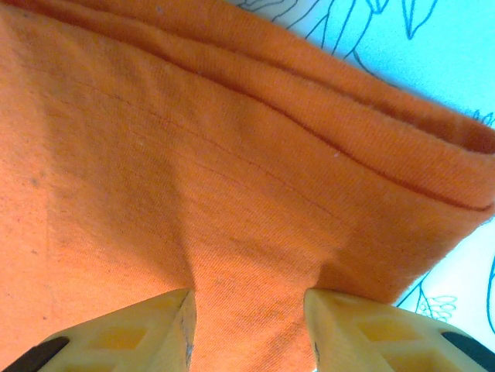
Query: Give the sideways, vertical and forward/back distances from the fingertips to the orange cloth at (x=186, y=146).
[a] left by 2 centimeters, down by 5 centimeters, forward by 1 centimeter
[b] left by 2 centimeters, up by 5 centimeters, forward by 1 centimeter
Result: [b]
